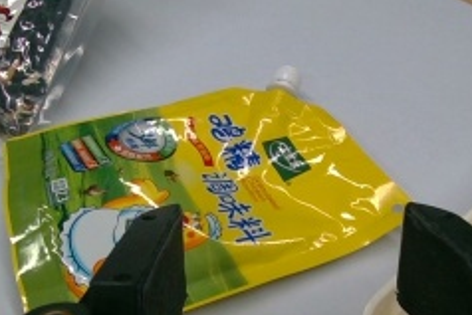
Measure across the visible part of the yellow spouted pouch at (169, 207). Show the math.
True size ≈ 20.1 cm
Opposite edges: (13, 242), (373, 162)
Size in pixels = √((373 − 13)² + (242 − 162)²) = 369 px
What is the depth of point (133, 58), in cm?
34.7
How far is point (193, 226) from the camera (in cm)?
22.3
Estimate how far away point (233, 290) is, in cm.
20.9
